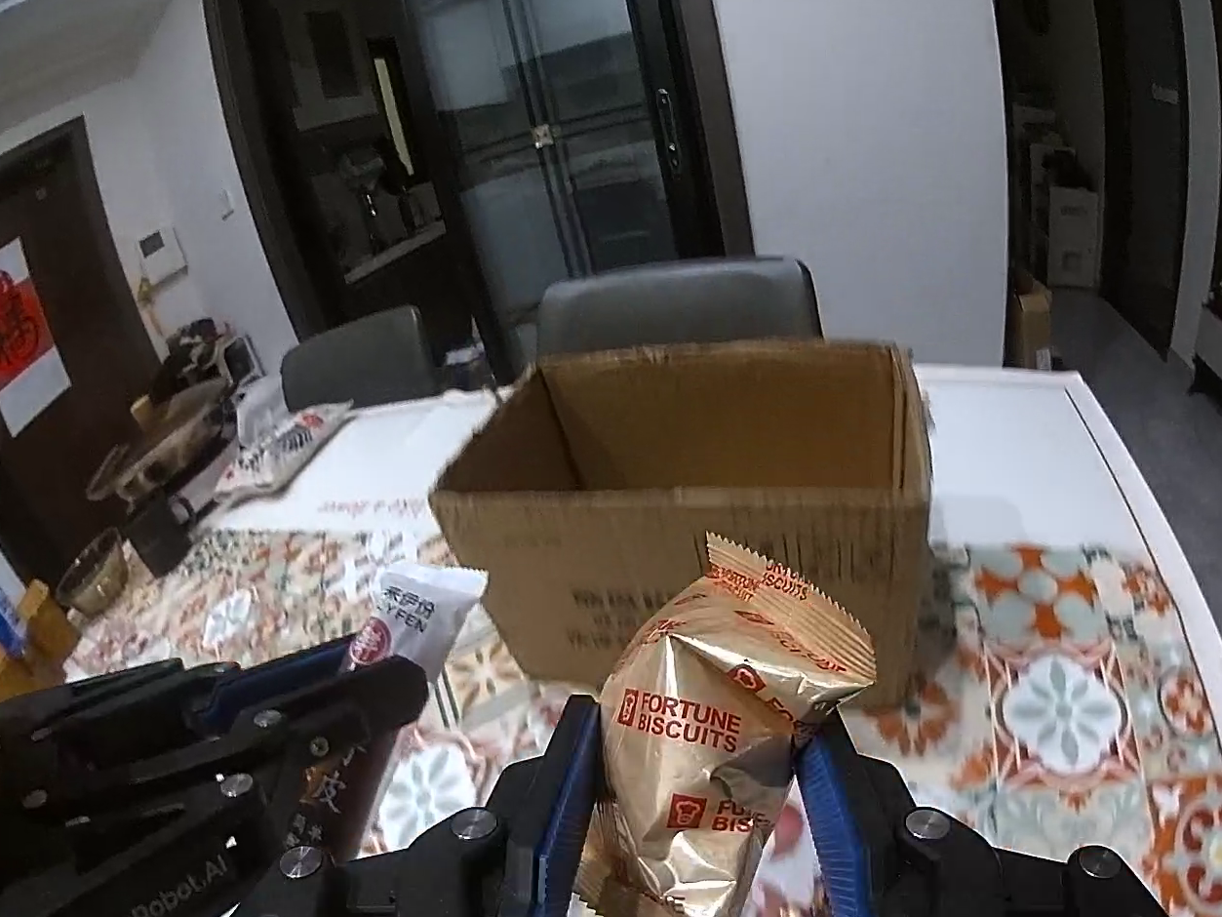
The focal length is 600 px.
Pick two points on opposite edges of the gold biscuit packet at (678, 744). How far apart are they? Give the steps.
Actual size ~ 3.9 cm
Endpoints: (600, 701), (784, 802)
Size in the image = sqrt((784 - 600)**2 + (802 - 701)**2) = 210 px
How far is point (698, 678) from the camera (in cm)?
10.3
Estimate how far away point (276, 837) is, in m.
0.071
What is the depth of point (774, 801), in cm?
10.2
